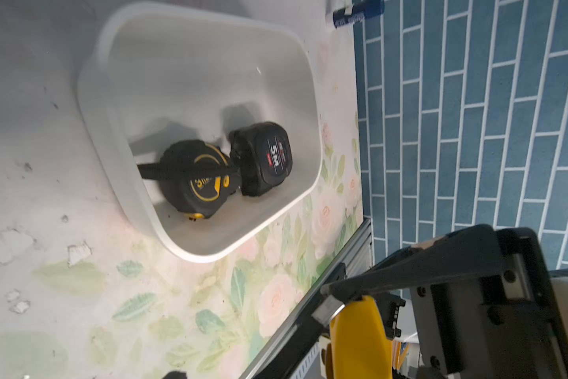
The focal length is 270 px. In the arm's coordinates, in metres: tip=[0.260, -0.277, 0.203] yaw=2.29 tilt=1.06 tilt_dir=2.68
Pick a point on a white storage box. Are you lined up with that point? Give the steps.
White storage box: at (187, 74)
Where the gripper would land, going straight down: (77, 278)
Offset right in the picture ≈ 0.095 m
Offset up in the picture ≈ 0.157 m
Picture right, in the arm's axes = (cos(yaw), sin(yaw)) = (cos(2.29), sin(2.29)) = (-0.659, 0.752)
Picture up, in the arm's axes = (-sin(yaw), cos(yaw)) = (-0.752, -0.659)
Move = offset right · picture right + offset up · picture up = 0.095 · (-0.659, 0.752) + 0.157 · (-0.752, -0.659) = (-0.181, -0.032) m
Target = tip + move = (0.260, -0.277) + (-0.181, -0.032) = (0.079, -0.309) m
Distance to move = √((-0.181)² + (-0.032)²) = 0.184 m
Lined up (within 0.02 m)? 0.184 ≥ 0.02, so no
